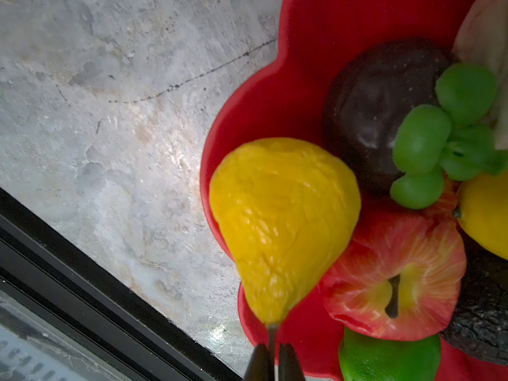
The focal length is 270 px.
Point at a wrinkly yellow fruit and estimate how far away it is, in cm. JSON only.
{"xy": [283, 191], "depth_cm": 8.3}
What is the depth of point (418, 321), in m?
0.11
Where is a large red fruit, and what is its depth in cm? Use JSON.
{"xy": [405, 252], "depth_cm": 10.5}
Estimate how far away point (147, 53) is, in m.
0.14
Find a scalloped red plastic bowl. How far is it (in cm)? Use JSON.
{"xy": [344, 13], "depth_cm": 10.5}
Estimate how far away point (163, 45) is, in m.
0.14
